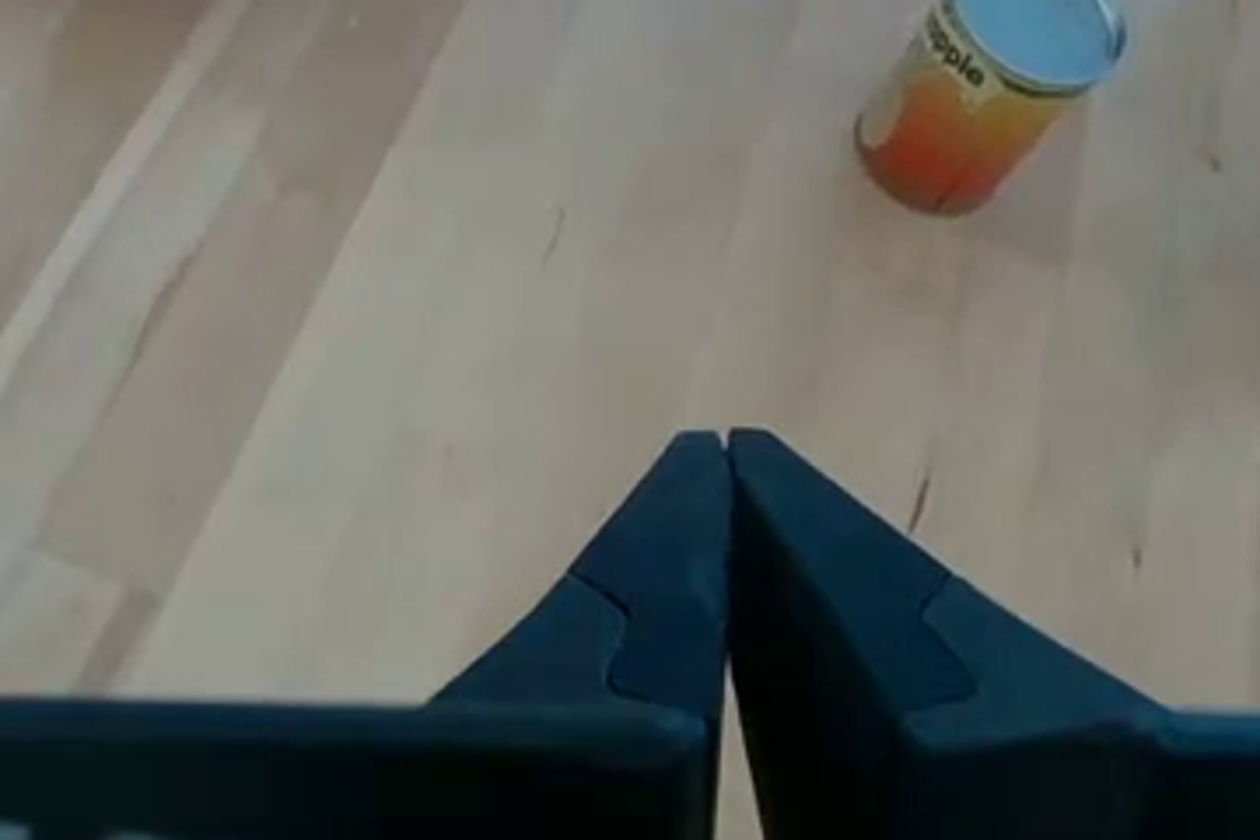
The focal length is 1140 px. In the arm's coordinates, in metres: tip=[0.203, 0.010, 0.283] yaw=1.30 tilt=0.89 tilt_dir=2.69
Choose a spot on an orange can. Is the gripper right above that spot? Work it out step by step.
Orange can: at (1023, 36)
Where the gripper would land: (447, 787)
Offset right in the image ≈ 0.180 m
Offset up in the image ≈ 0.241 m
Image right, in the arm's axes = (cos(yaw), sin(yaw)) = (cos(1.30), sin(1.30)) = (0.267, 0.964)
Image up, in the arm's axes = (-sin(yaw), cos(yaw)) = (-0.964, 0.267)
Move = offset right · image right + offset up · image up = 0.180 · (0.267, 0.964) + 0.241 · (-0.964, 0.267) = (-0.184, 0.238) m
Goal = tip + move = (0.203, 0.010) + (-0.184, 0.238) = (0.019, 0.248) m
Distance to move = √((-0.184)² + 0.238²) = 0.301 m
Lined up (within 0.02 m)? 0.301 ≥ 0.02, so no
